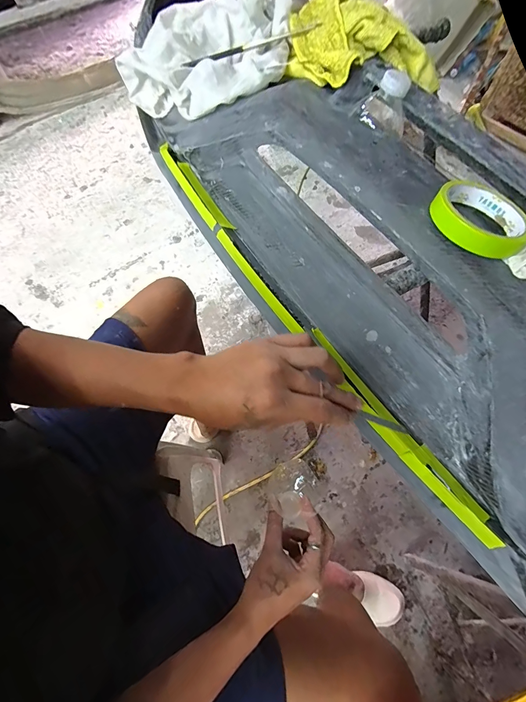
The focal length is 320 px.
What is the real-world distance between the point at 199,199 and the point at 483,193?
36.0 cm

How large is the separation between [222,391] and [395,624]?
3.148 feet

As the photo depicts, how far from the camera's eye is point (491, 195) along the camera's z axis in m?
0.32

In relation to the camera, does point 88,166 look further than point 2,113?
No

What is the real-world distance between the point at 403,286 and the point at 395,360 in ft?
0.27

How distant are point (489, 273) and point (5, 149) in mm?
2623

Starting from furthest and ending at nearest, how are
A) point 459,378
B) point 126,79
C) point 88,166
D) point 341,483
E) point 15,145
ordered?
point 15,145 → point 88,166 → point 341,483 → point 126,79 → point 459,378

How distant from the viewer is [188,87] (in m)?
0.44

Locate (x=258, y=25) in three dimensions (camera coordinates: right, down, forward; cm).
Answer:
(-0.5, -46.2, 46.3)

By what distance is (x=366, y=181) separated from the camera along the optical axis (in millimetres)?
333

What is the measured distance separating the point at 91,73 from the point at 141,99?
2.18 m

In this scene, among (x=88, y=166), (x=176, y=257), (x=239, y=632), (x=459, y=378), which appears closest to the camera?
(x=459, y=378)

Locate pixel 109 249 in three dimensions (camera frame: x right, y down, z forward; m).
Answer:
(-0.676, -0.444, 1.446)

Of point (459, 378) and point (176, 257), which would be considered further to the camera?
point (176, 257)

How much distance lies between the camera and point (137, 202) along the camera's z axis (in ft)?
5.18

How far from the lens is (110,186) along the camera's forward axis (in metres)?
1.65

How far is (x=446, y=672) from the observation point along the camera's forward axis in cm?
76.0

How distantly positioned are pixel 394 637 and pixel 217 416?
94.0cm

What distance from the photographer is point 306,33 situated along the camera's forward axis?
0.42 m

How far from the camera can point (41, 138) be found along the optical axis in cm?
193.1

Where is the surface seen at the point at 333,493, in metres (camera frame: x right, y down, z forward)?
(0.214, 0.431, 0.966)

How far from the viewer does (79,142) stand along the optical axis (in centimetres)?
184.9

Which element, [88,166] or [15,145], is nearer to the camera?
[88,166]
